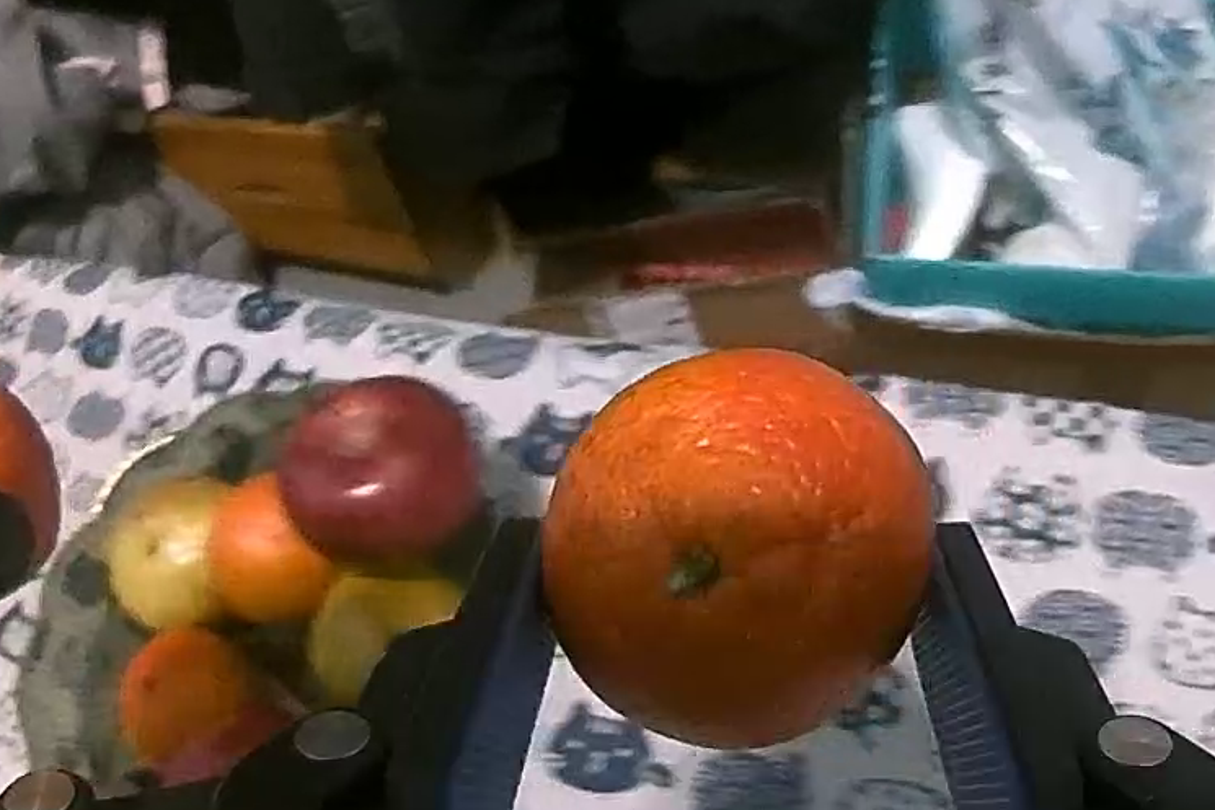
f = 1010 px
<question>distance the orange at x=734, y=550 and the dark red apple at x=380, y=476
a) 10 in b) 6 in</question>
<answer>a</answer>
<question>how far away is the dark red apple at x=380, y=476 from the camera in this shot
a) 12 in b) 20 in</question>
<answer>a</answer>
<question>What depth does the camera see the orange at x=734, y=550 at?
a) 4 in b) 2 in</question>
<answer>a</answer>
